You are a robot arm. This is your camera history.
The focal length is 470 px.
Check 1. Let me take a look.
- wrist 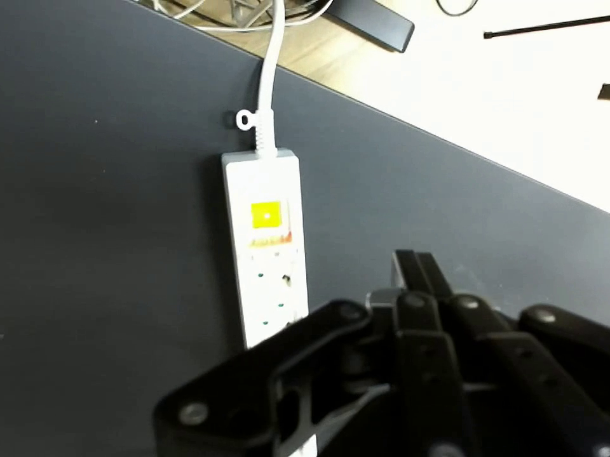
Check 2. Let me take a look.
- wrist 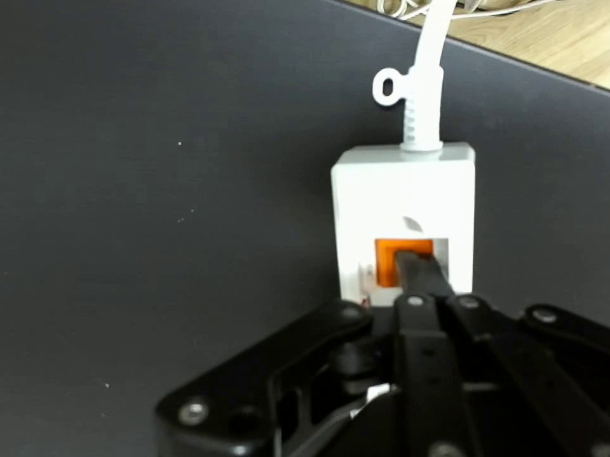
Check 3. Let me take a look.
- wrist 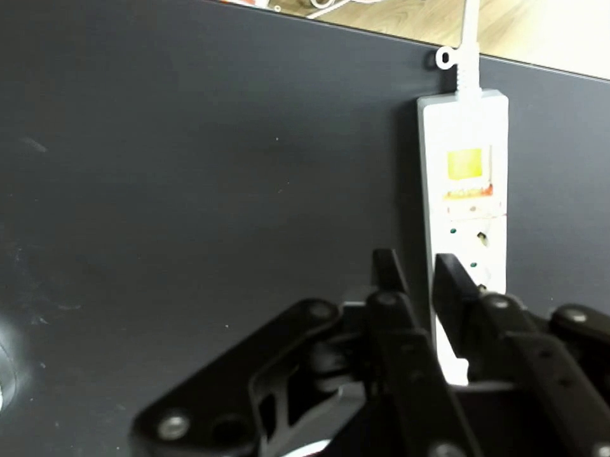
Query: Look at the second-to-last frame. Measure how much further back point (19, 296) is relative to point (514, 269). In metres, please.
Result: 0.097 metres
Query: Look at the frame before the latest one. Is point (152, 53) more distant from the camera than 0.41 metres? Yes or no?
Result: no
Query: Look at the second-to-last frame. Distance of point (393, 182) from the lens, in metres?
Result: 0.159 metres
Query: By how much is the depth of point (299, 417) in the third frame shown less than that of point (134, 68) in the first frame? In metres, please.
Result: 0.193 metres
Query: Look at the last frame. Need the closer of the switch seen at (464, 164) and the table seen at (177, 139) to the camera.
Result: the switch
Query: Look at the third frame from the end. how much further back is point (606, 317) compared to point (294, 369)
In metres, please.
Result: 0.412 metres
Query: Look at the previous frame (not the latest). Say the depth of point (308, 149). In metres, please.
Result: 0.205 metres
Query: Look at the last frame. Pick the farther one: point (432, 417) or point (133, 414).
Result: point (133, 414)
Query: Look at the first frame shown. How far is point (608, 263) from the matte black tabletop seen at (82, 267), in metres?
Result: 0.504 metres
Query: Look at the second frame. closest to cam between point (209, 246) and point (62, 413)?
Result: point (209, 246)
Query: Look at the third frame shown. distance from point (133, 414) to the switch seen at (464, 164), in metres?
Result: 0.379 metres
